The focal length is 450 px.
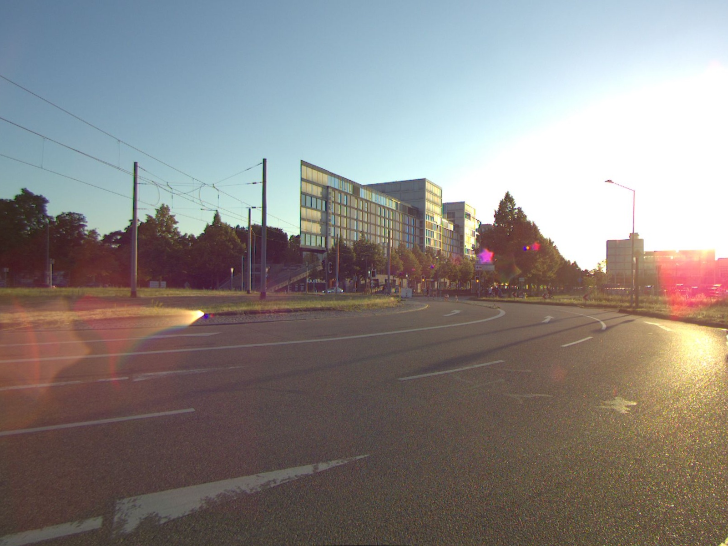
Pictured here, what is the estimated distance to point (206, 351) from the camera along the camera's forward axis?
329 inches

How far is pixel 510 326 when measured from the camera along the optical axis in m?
14.0

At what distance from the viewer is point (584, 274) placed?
195 ft

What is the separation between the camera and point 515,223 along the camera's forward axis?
63.2 m

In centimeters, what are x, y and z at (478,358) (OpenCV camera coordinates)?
(213, 153, 834)

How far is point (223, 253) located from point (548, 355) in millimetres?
68668

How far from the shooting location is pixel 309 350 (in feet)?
28.7

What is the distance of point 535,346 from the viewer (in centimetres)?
986

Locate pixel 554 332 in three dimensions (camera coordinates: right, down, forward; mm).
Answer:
(5475, 1648, 12816)

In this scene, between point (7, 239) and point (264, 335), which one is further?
point (7, 239)

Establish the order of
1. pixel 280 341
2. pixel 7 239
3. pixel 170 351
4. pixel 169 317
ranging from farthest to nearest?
pixel 7 239
pixel 169 317
pixel 280 341
pixel 170 351

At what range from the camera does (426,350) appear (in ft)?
29.6

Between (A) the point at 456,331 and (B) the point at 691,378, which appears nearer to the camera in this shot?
(B) the point at 691,378

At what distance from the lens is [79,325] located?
1169cm

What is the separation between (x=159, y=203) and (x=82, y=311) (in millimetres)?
61899

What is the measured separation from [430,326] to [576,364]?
224 inches

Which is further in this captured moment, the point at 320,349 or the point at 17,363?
the point at 320,349

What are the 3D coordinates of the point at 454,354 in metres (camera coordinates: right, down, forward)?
(1.76, 1.51, 8.67)

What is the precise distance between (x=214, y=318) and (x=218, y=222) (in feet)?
204

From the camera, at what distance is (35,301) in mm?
19455

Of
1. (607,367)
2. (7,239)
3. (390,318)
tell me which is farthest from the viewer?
(7,239)

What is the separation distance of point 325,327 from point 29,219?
8227cm

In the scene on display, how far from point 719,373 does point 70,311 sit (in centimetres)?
1749
